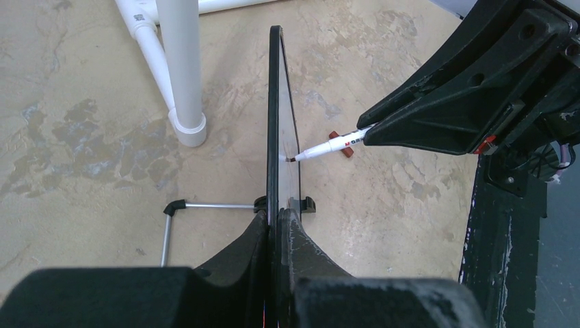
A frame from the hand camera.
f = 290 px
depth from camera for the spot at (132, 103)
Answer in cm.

Seen from the camera, the spot at (132, 103) lies at a depth of 36.0 cm.

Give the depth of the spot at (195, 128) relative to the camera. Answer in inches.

The distance between the lens and the spot at (195, 128) is 12.4 in.

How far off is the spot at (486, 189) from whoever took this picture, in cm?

Looking through the camera, the spot at (486, 189) is about 44.3 cm away.

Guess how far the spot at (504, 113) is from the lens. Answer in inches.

The distance from the camera to the spot at (504, 113) is 7.5 in.

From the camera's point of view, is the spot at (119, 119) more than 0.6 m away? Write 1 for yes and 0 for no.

0

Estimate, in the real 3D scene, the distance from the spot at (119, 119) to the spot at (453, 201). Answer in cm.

The estimated distance from the spot at (453, 201) to the spot at (119, 119) is 46.0 cm.

